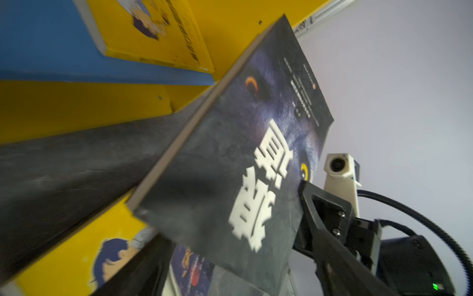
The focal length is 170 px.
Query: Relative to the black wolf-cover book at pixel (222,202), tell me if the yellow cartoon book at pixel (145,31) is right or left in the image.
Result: left
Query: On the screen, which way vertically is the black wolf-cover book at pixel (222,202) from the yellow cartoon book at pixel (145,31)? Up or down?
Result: down
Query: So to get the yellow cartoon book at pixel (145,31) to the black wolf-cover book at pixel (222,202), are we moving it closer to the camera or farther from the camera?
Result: closer
